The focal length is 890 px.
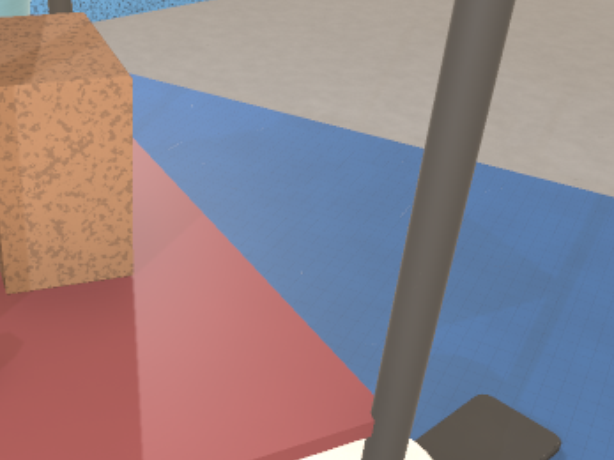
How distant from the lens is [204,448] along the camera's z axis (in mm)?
241

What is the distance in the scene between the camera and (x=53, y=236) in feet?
0.946

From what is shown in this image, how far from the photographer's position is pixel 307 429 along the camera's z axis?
9.96 inches

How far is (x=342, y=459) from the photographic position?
1.406ft
